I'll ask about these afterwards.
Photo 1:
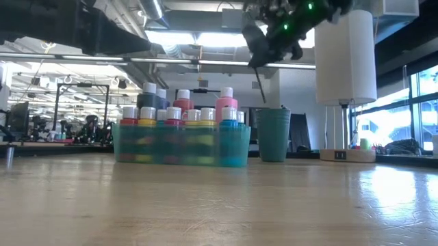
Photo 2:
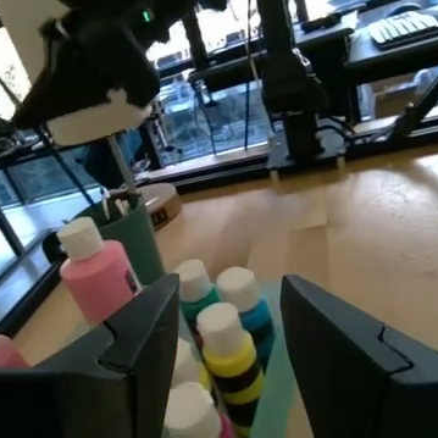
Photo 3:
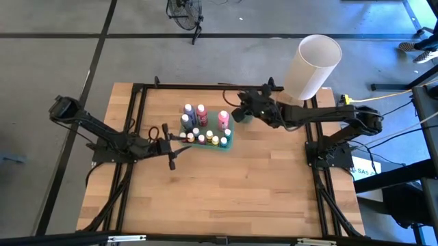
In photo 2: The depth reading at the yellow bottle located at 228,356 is 24.5 centimeters.
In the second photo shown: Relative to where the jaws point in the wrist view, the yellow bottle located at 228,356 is 10.7 centimeters down.
